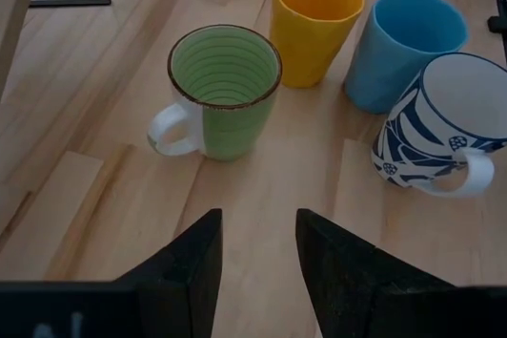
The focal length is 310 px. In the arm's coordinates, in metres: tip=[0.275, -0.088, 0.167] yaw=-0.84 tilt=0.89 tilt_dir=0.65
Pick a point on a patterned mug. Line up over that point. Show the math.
Patterned mug: pixel (460, 115)
Spot straight below the gripper: (227, 300)
Error right in the image ≈ 0.185 m
Error up in the image ≈ 0.131 m
Image right, in the arm's axes = (cos(yaw), sin(yaw)) = (cos(-0.84), sin(-0.84)) = (0.667, -0.745)
Image up, in the arm's axes = (-sin(yaw), cos(yaw)) = (0.745, 0.667)
Move = error right × image right + error up × image up = 0.185 × (0.667, -0.745) + 0.131 × (0.745, 0.667) = (0.221, -0.050) m
New position = tip + move = (0.275, -0.088) + (0.221, -0.050) = (0.496, -0.138) m
Length of the move = √(0.221² + (-0.050)²) = 0.227 m
Lined up before the move (within 0.02 m)? 0.227 ≥ 0.02, so no
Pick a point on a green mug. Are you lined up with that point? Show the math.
Green mug: pixel (224, 59)
Spot straight below the gripper: (227, 300)
Error right in the image ≈ -0.013 m
Error up in the image ≈ 0.181 m
Image right, in the arm's axes = (cos(yaw), sin(yaw)) = (cos(-0.84), sin(-0.84)) = (0.667, -0.745)
Image up, in the arm's axes = (-sin(yaw), cos(yaw)) = (0.745, 0.667)
Move = error right × image right + error up × image up = -0.013 × (0.667, -0.745) + 0.181 × (0.745, 0.667) = (0.126, 0.130) m
New position = tip + move = (0.275, -0.088) + (0.126, 0.130) = (0.401, 0.042) m
Length of the move = √(0.126² + 0.130²) = 0.181 m
Lined up (within 0.02 m)? 0.181 ≥ 0.02, so no
